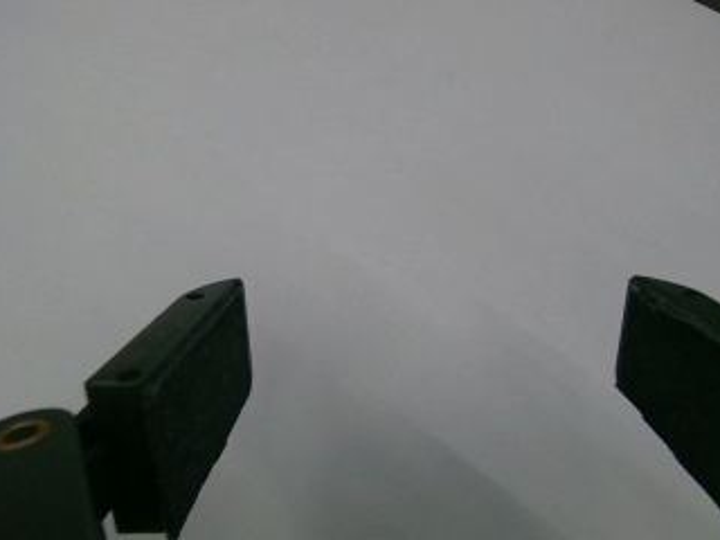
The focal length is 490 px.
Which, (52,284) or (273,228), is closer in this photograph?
(52,284)

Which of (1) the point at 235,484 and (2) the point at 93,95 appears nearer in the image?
(1) the point at 235,484

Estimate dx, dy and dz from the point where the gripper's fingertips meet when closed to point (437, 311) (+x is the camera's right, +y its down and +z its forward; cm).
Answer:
(0.8, 0.7, 4.2)

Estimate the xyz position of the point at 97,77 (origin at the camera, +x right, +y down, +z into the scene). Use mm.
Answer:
(-98, -72, 189)

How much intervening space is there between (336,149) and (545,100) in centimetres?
11.8

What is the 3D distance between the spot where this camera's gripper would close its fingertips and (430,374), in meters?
0.038

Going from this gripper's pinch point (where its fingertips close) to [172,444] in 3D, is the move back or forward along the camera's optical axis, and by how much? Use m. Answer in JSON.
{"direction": "back", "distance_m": 0.044}

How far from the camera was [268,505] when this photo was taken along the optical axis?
115 millimetres

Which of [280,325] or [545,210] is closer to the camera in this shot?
[280,325]

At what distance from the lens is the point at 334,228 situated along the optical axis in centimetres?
16.6

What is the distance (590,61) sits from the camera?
0.267 metres

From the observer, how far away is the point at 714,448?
6.9 cm

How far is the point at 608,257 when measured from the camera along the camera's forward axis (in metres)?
0.180

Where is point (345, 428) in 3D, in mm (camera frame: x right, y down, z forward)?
(-3, 41, 128)

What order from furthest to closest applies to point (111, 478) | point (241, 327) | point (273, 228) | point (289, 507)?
1. point (273, 228)
2. point (289, 507)
3. point (241, 327)
4. point (111, 478)

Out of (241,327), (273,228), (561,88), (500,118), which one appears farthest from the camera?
(561,88)

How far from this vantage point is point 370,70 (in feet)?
0.734

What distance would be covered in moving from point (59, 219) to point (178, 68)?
0.278 feet

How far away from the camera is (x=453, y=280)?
0.161m

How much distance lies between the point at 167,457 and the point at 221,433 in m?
0.017

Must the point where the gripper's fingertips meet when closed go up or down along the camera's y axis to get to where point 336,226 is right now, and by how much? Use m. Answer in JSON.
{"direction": "up", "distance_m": 0.021}

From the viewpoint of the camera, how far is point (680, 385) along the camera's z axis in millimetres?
75

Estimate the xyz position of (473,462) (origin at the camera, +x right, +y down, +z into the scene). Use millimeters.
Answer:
(30, 51, 128)

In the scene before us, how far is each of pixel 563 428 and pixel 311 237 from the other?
0.097m

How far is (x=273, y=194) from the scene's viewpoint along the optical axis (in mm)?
170

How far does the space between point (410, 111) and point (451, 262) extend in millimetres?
81

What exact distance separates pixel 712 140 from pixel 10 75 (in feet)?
1.027
